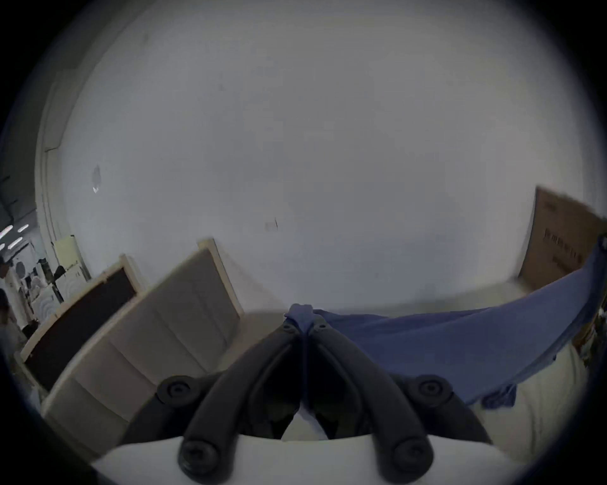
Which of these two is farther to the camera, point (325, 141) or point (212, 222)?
point (212, 222)

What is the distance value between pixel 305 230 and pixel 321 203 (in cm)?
10.2

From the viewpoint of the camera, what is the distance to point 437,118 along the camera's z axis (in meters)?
0.354

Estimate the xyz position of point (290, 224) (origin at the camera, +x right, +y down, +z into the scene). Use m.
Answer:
(-0.044, -0.060, 0.581)

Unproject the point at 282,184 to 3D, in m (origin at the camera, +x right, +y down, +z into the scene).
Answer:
(-0.065, -0.181, 0.532)

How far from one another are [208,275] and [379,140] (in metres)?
0.715

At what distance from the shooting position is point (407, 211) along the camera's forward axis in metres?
0.494

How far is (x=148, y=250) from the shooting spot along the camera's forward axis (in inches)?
30.25

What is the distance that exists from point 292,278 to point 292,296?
0.086 meters

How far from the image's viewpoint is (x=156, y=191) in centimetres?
61.5

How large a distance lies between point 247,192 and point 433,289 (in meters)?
0.787

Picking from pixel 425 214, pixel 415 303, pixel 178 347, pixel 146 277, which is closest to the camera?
pixel 178 347

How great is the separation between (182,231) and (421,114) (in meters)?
0.983

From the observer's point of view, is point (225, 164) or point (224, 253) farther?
point (224, 253)

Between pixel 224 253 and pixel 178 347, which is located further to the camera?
pixel 224 253

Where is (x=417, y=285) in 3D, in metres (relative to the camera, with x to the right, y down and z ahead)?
(0.436, 0.163, 0.588)

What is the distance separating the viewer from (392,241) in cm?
54.3

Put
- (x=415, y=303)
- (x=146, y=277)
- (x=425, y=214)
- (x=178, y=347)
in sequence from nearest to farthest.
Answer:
(x=178, y=347) < (x=425, y=214) < (x=415, y=303) < (x=146, y=277)

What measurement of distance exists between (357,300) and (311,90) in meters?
0.741

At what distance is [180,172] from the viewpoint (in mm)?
564

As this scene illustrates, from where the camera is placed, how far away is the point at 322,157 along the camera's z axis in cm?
48.0

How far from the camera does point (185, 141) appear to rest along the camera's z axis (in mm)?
512

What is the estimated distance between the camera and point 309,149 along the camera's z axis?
0.477 meters
